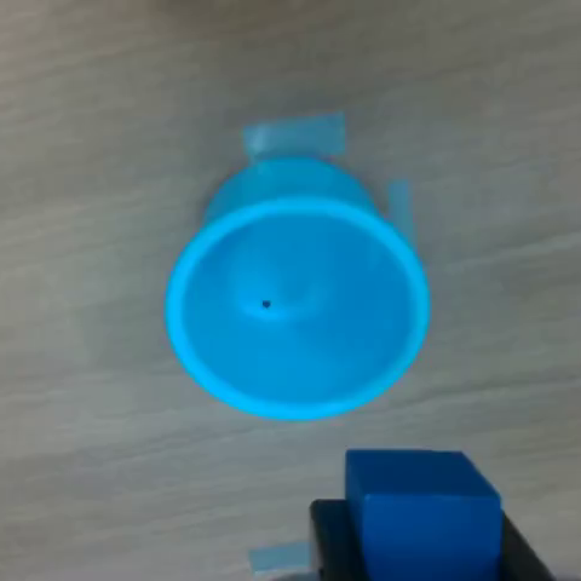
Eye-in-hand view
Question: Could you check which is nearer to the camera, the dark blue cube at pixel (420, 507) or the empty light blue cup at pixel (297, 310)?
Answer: The nearer one is the dark blue cube.

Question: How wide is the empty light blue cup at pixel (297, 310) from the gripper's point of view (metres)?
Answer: 0.10 m or so.

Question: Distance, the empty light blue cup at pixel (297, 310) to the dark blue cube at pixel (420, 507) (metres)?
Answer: Roughly 0.22 m in a straight line.

